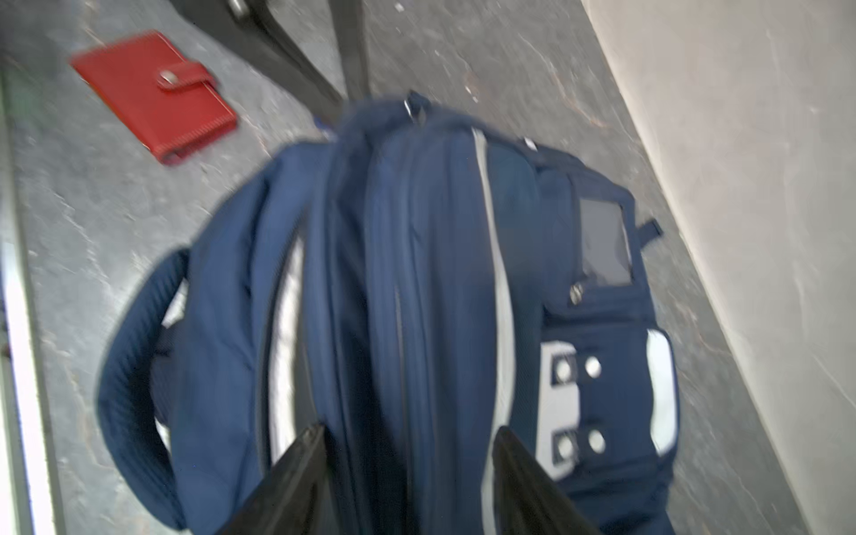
- How much space is there between your fingertips and the red wallet @ (x=156, y=88)? Answer in a sentence.
- The straight-line distance between the gripper tips and the red wallet @ (x=156, y=88) is 34cm.
